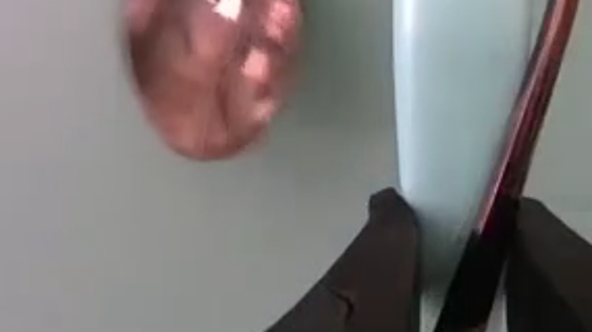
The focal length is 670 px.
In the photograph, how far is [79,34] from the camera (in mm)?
181

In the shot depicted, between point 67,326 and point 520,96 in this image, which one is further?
point 67,326

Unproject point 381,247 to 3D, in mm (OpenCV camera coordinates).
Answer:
(11, 10, 85)

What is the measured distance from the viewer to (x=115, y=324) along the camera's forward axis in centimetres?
21.2

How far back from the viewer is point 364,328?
0.215ft

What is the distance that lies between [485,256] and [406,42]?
0.033 metres

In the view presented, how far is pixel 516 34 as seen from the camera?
0.303ft

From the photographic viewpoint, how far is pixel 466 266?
3.74 inches

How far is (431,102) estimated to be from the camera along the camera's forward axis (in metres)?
0.095

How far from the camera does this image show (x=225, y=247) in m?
0.192

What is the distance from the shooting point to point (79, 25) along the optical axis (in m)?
0.180

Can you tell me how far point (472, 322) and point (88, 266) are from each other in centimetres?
14.1

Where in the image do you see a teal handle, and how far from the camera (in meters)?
(462, 21), 0.092 meters

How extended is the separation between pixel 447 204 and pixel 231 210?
0.327 ft

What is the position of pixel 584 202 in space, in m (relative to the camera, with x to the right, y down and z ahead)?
(0.069, 0.009, 0.154)

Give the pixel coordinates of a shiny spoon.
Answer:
(563, 1)

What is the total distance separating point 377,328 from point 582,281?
25mm
